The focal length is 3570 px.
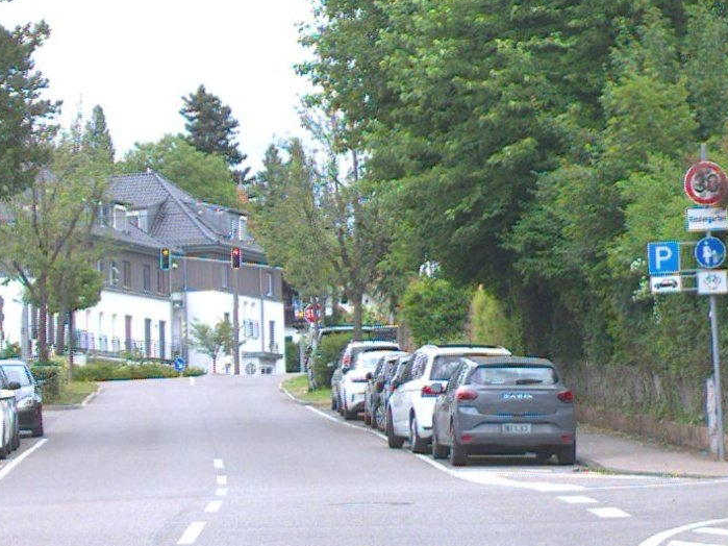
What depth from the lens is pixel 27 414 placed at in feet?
182

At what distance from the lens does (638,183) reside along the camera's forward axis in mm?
56597

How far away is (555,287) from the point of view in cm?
7405

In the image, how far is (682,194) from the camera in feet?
173

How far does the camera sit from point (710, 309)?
5220 centimetres

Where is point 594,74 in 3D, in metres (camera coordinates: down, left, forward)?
(-3.56, -4.16, 64.59)

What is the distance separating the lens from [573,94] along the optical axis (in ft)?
209

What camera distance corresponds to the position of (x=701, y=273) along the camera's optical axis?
48731mm

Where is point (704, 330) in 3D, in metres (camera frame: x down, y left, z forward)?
(0.86, -5.12, 53.54)

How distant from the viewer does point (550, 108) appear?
211 ft

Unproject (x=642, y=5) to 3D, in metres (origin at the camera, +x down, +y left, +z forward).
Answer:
(-4.77, -5.00, 64.21)

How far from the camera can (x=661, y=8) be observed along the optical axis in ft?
224
